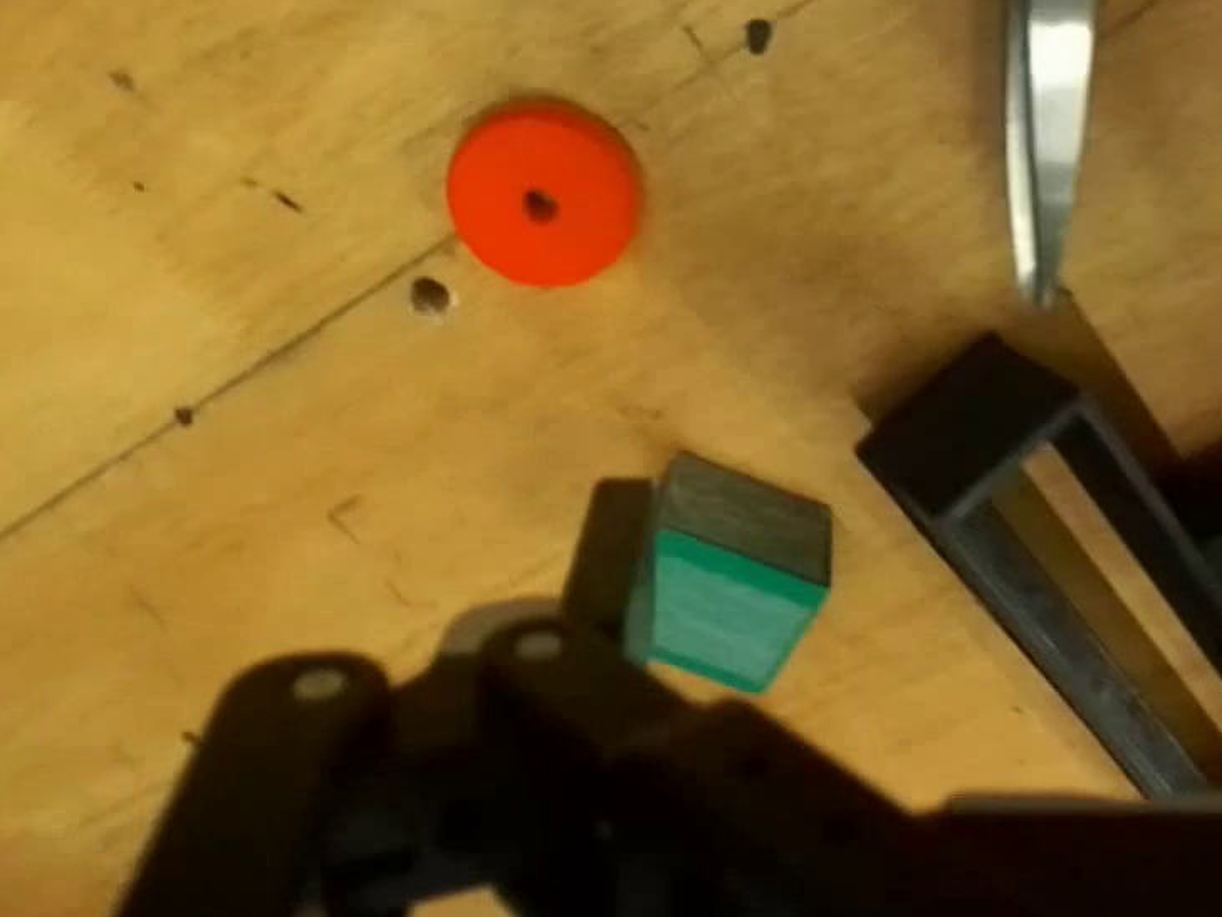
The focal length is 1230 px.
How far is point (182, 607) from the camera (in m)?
0.317
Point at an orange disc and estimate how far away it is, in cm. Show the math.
Location: (544, 173)
Endpoints: (447, 194), (640, 194)
Size in pixels = 640 − 447 = 193 px
Physical size ≈ 3.7 cm
Distance = focal length × physical size / size in pixels = 1230 × 3.7 / 193 = 23.6 cm
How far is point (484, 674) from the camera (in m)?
0.112
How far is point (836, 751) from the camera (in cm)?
33.1
